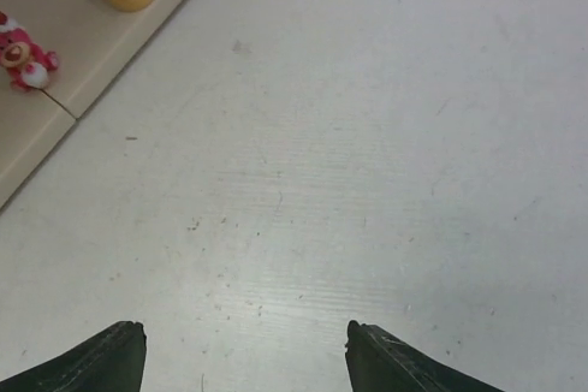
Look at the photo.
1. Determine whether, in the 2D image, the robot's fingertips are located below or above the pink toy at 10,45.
below
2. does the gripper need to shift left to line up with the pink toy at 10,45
yes
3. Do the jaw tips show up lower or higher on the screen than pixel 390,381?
higher
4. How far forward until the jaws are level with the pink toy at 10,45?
32.3 cm
